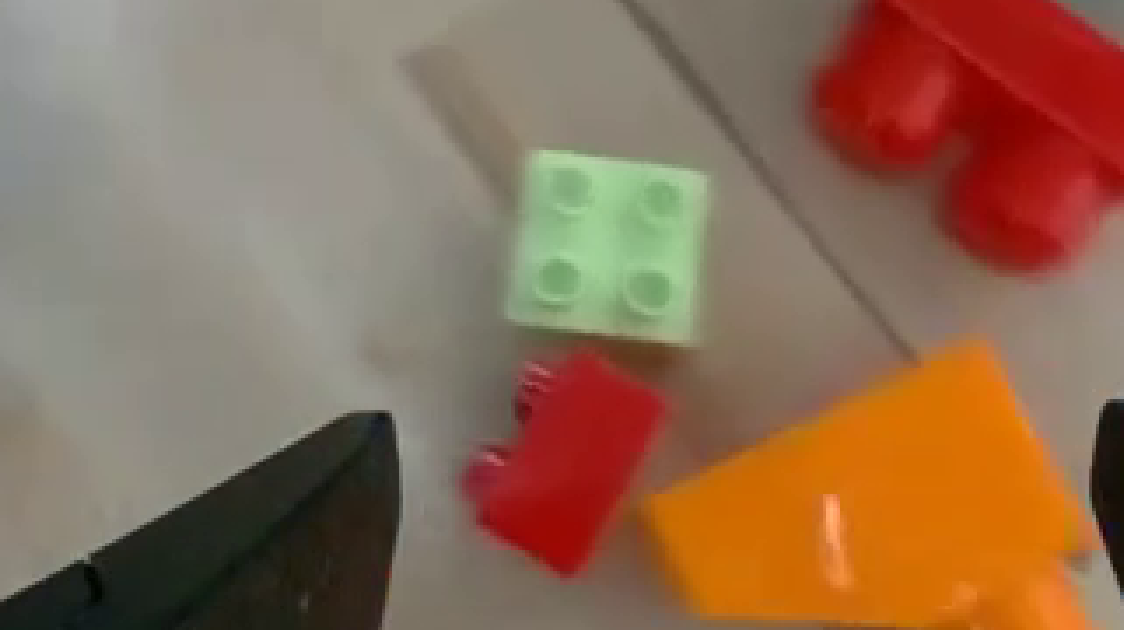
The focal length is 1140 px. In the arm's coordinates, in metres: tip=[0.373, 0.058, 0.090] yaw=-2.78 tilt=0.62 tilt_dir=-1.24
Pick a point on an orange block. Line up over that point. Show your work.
Orange block: pixel (863, 516)
Where the gripper would land: (728, 514)
Offset right in the picture: about 0.022 m
Offset up in the picture: about 0.000 m
Picture right, in the arm's axes = (cos(yaw), sin(yaw)) = (cos(-2.78), sin(-2.78)) = (-0.935, -0.354)
Picture up, in the arm's axes = (-sin(yaw), cos(yaw)) = (0.354, -0.935)
Move = offset right * picture right + offset up * picture up = 0.022 * (-0.935, -0.354) + 0.000 * (0.354, -0.935) = (-0.021, -0.008) m
New position = tip + move = (0.373, 0.058) + (-0.021, -0.008) = (0.352, 0.050) m
Distance to move = sqrt((-0.021)^2 + (-0.008)^2) = 0.022 m
Lined up to begin with (within 0.02 m)? 0.022 >= 0.02, so no
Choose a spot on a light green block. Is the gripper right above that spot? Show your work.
Light green block: pixel (611, 243)
Where the gripper would land: (728, 514)
Offset right in the picture: about -0.019 m
Offset up in the picture: about 0.047 m
Picture right, in the arm's axes = (cos(yaw), sin(yaw)) = (cos(-2.78), sin(-2.78)) = (-0.935, -0.354)
Picture up, in the arm's axes = (-sin(yaw), cos(yaw)) = (0.354, -0.935)
Move = offset right * picture right + offset up * picture up = -0.019 * (-0.935, -0.354) + 0.047 * (0.354, -0.935) = (0.034, -0.037) m
New position = tip + move = (0.373, 0.058) + (0.034, -0.037) = (0.407, 0.021) m
Distance to move = sqrt(0.034^2 + (-0.037)^2) = 0.050 m
Lined up (within 0.02 m)? 0.050 >= 0.02, so no
